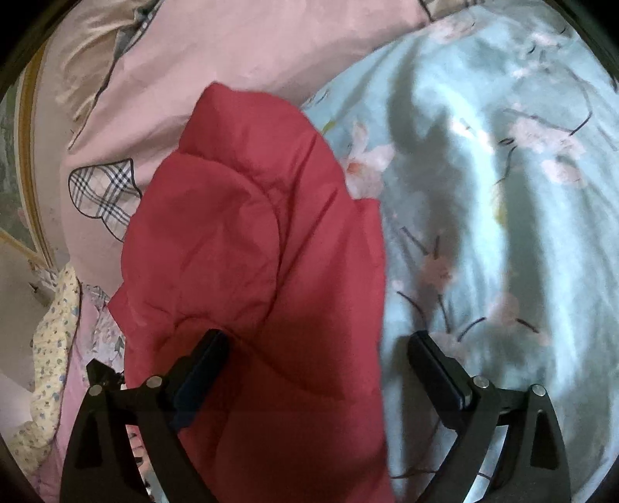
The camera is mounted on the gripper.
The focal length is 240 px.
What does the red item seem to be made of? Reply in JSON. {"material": "padded fabric"}
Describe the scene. A puffy red garment lies on light blue fabric printed with pale blossoms and dark twigs. Pink fabric with plaid details is behind it, and a pale fabric with a small print is at the left. Two black gripper fingers reach in from the bottom.
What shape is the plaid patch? The plaid patch looks like a heart.
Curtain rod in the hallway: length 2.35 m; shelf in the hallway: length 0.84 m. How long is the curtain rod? The curtain rod is 2.35 m long.
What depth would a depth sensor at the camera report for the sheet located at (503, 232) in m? Around 0.086 m.
